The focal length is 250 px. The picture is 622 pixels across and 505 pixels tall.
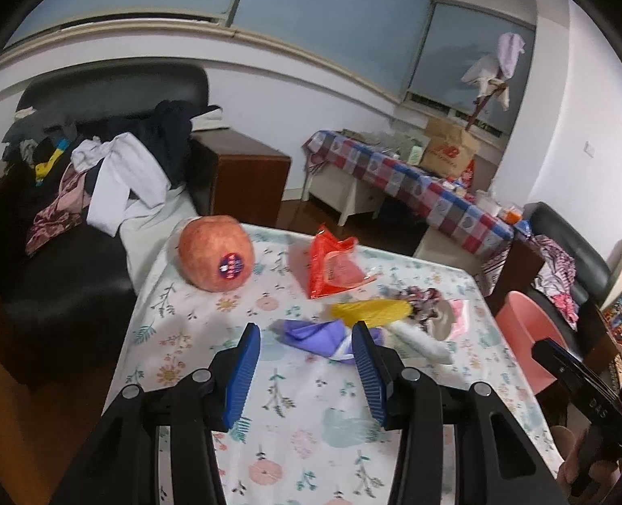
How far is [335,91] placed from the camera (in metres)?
1.338

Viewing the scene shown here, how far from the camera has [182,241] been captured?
21.5cm

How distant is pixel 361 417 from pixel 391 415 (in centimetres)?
14.8

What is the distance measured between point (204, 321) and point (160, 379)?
0.242 feet

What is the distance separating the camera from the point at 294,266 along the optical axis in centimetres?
31.8

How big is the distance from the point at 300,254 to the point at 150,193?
38.5 centimetres

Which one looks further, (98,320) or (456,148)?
(456,148)

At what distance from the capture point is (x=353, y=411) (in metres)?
0.180

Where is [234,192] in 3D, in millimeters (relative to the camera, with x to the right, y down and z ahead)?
(-157, -125, 489)

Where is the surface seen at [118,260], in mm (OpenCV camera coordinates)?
(-371, 11, 377)

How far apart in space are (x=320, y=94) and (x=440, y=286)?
1393 millimetres

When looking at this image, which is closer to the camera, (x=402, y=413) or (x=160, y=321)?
(x=402, y=413)

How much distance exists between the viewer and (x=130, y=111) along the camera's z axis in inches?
22.53

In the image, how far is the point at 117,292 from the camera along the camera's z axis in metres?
0.356

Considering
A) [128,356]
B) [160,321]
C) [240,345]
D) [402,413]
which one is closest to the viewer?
[402,413]

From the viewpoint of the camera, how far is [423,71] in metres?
1.513

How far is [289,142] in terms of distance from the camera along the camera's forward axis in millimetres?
1415
